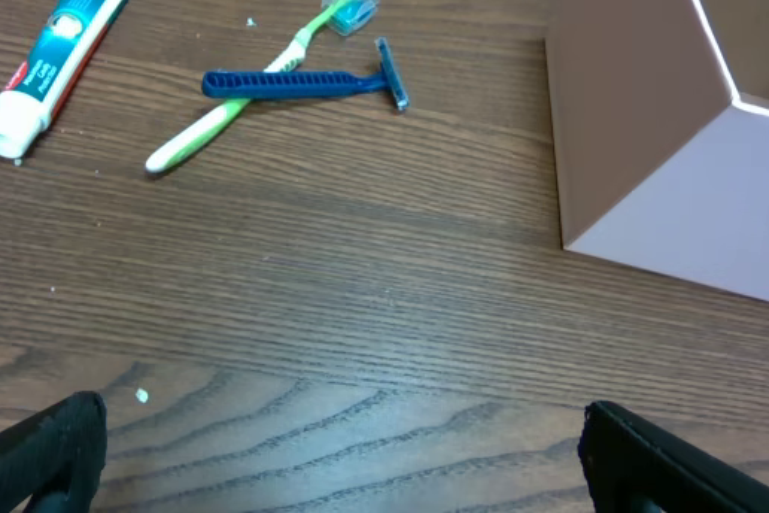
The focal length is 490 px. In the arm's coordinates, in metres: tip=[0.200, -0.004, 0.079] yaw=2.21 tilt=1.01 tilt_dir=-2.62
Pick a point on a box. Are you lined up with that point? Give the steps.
Box: pixel (684, 55)
Where the gripper would land if lowered straight down: (293, 471)
Error right in the picture ≈ 0.142 m
Error up in the picture ≈ 0.151 m
Picture right, in the arm's axes = (cos(yaw), sin(yaw)) = (cos(2.21), sin(2.21)) = (-0.597, 0.803)
Picture up, in the arm's axes = (-sin(yaw), cos(yaw)) = (-0.803, -0.597)
Move = error right × picture right + error up × picture up = 0.142 × (-0.597, 0.803) + 0.151 × (-0.803, -0.597) = (-0.206, 0.024) m
New position = tip + move = (0.200, -0.004) + (-0.206, 0.024) = (-0.006, 0.020) m
Distance to move = √((-0.206)² + 0.024²) = 0.207 m
Lined up (within 0.02 m)? 0.207 ≥ 0.02, so no
